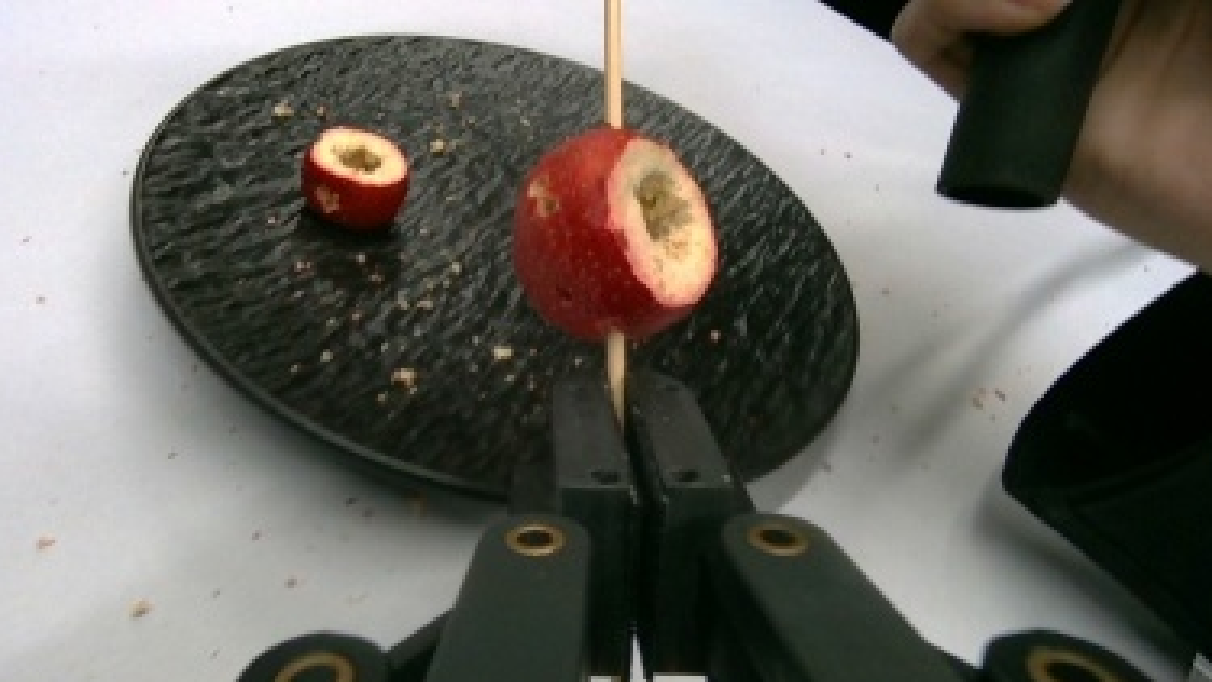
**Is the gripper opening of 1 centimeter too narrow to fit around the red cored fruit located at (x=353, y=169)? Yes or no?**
Yes

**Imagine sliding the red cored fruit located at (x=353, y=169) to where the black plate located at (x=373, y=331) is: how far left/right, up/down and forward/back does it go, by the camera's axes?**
Right 0.9 centimeters, then down 4.5 centimeters, then back 1.6 centimeters

